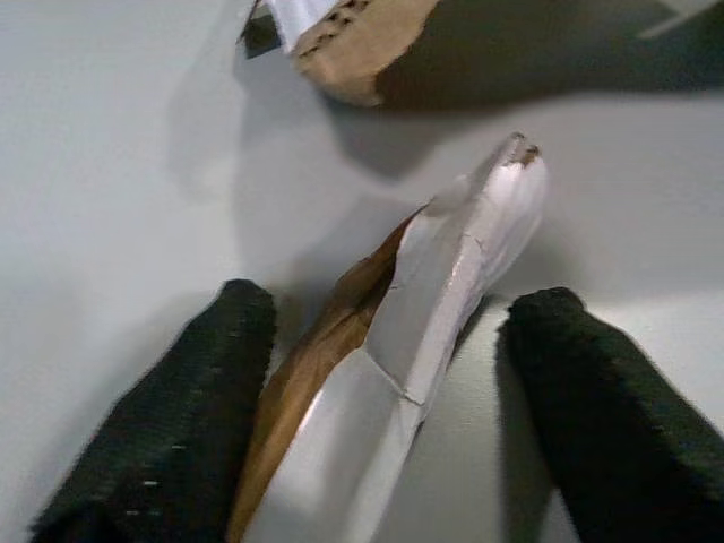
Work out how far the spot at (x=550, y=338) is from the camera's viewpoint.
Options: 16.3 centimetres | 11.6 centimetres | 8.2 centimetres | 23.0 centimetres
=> 8.2 centimetres
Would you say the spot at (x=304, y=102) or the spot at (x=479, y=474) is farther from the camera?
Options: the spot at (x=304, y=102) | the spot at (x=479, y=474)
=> the spot at (x=304, y=102)
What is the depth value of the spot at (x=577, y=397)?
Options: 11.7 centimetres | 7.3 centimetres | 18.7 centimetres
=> 7.3 centimetres
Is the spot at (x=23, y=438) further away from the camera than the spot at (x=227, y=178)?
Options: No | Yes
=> No
